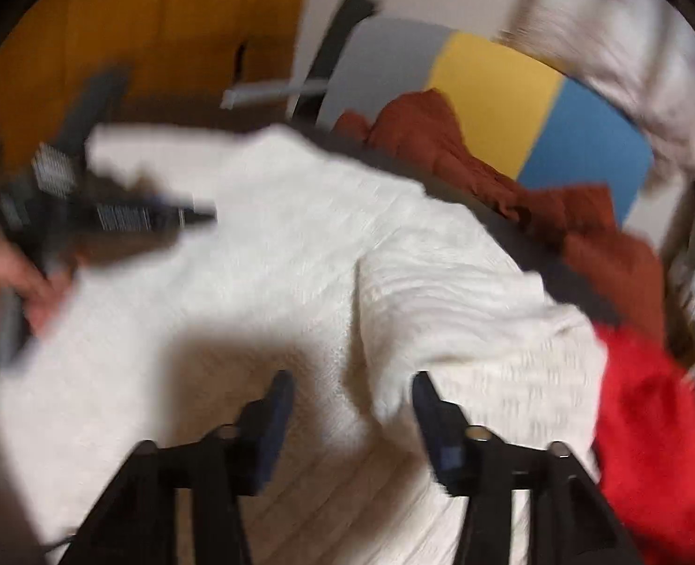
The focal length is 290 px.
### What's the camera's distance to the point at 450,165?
Along the camera's viewing axis, the point at 450,165 is 0.542 meters out.

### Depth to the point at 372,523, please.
The point at 372,523 sits 0.112 meters from the camera.

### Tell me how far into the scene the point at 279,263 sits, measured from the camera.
From where the picture was taken, the point at 279,263 is about 0.215 meters away.

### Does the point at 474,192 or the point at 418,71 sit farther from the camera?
Out of the point at 474,192 and the point at 418,71, the one further from the camera is the point at 418,71.

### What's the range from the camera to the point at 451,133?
In this image, the depth of the point at 451,133 is roughly 0.657 meters.

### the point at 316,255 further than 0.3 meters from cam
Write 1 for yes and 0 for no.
0

